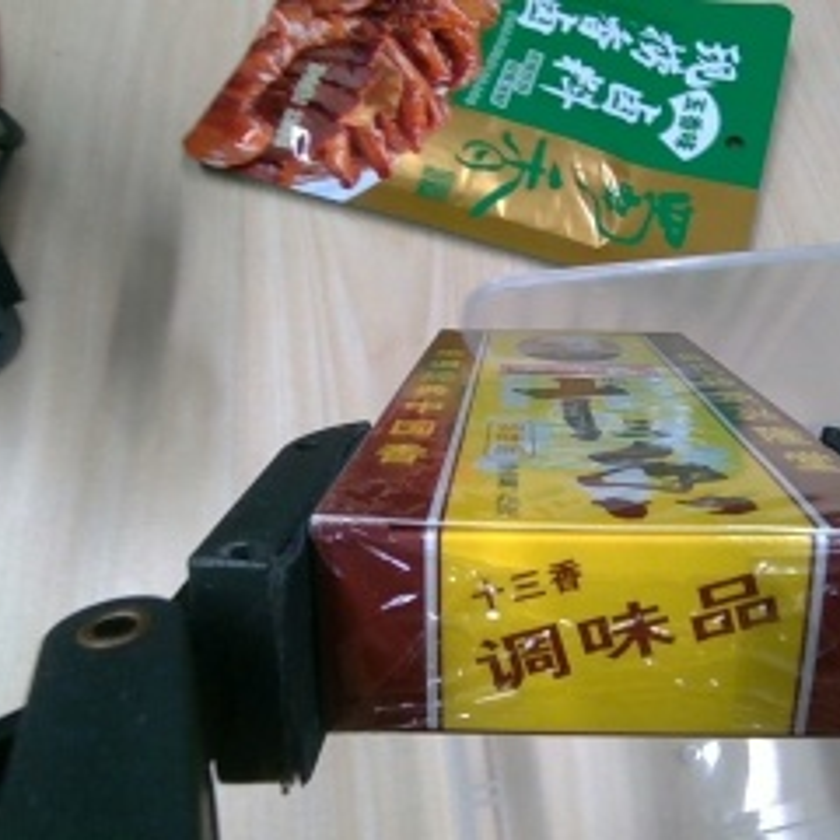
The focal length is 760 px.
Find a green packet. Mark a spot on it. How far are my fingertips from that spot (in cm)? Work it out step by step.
Where the fingertips would meet: pixel (577, 464), depth ≈ 11.2 cm
Green packet: pixel (547, 127), depth ≈ 31.8 cm
Ahead = object depth − fingertip depth = 31.8 − 11.2 = 20.6 cm
Right of the fingertips ≈ 0.4 cm
Down from the fingertips ≈ -12.9 cm
Total distance = √(ahead² + right² + down²) = √(20.6² + 0.4² + (-12.9)²) = 24.3 cm
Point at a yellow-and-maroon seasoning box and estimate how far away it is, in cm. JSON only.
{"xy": [617, 565], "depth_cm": 6.8}
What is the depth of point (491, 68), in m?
0.327
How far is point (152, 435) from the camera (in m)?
0.262
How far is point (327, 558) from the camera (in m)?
0.069
